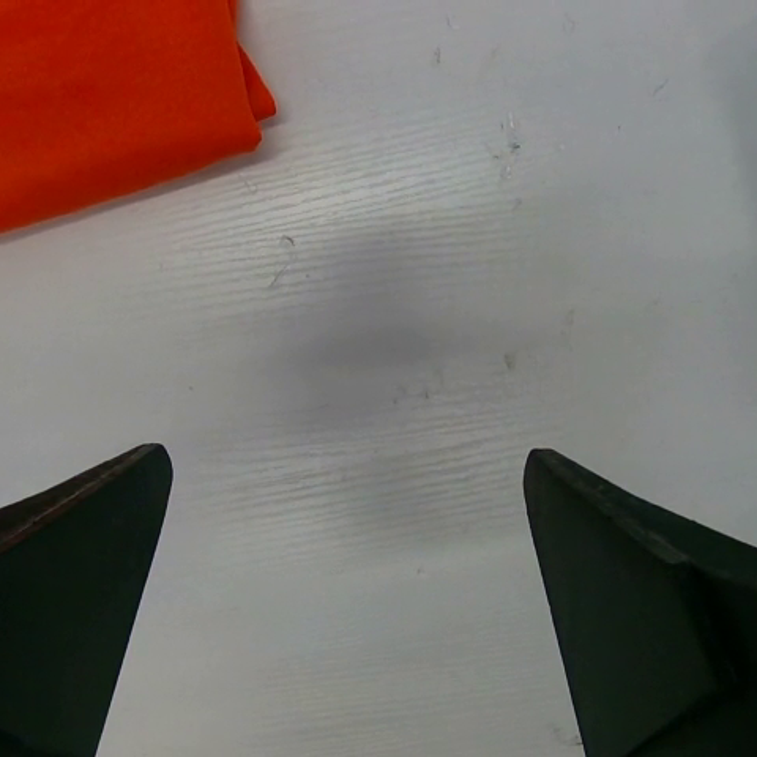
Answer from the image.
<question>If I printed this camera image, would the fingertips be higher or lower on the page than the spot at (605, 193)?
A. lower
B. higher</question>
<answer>A</answer>
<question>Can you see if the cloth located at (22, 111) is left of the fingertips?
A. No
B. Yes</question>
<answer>B</answer>
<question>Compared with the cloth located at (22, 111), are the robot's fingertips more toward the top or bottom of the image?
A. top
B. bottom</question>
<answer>B</answer>
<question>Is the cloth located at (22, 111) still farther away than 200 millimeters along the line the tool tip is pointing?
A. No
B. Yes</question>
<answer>A</answer>
